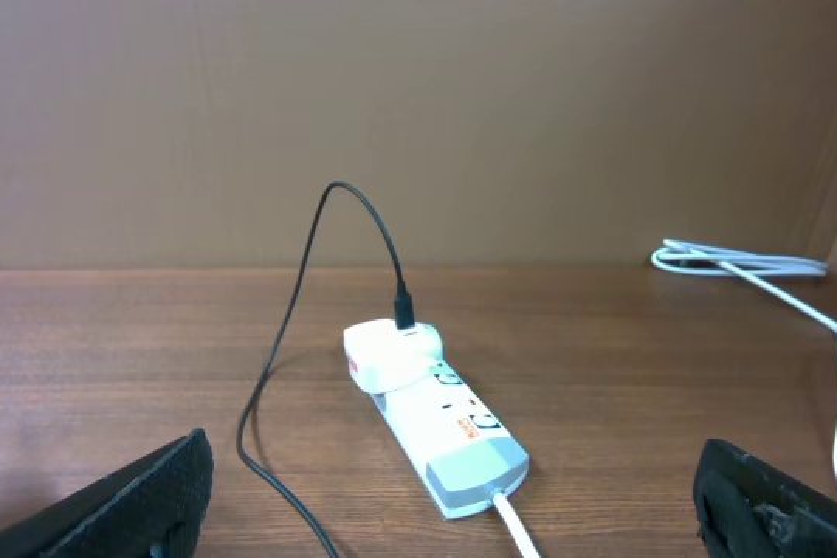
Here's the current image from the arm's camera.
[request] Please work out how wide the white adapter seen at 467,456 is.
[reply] About 6.3 centimetres.
